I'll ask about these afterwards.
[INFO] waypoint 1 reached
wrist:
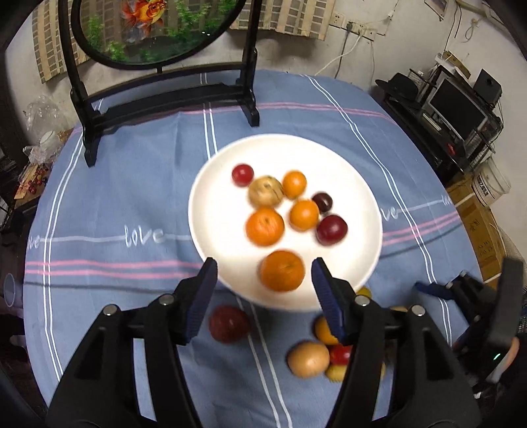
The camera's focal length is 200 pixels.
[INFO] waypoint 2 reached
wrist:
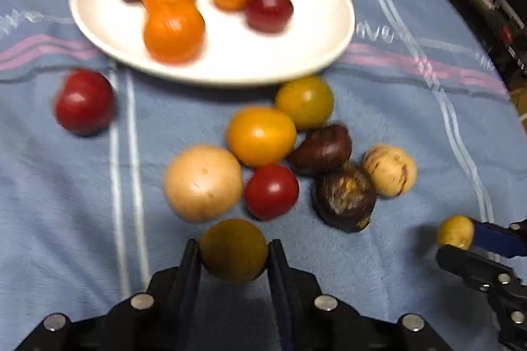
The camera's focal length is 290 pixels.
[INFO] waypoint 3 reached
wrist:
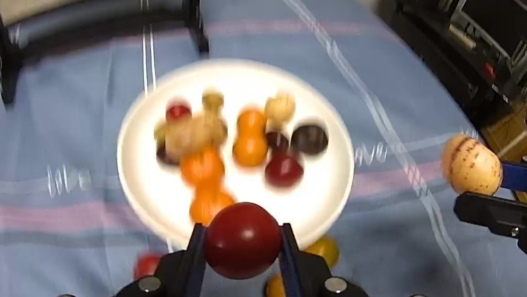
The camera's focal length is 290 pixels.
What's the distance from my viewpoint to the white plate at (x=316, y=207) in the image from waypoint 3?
283 millimeters
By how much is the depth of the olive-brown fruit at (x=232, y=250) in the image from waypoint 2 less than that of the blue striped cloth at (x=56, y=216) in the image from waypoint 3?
148 millimeters
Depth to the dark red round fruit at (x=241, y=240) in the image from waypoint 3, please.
101 millimeters
